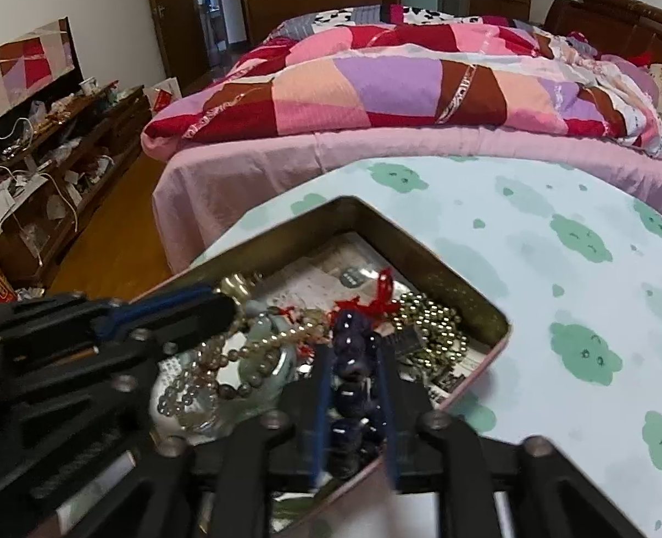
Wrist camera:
Give the depth of the red knot tassel located at [374, 303] relative to the camera.
213 millimetres

The bed located at [416, 83] is it farther from camera than the point at [390, 458]?
Yes

So how far away from us is the point at [432, 500] in this picture?
140 millimetres

Which one is deeper in the image, the point at [87, 418] or the point at [530, 35]?
The point at [530, 35]

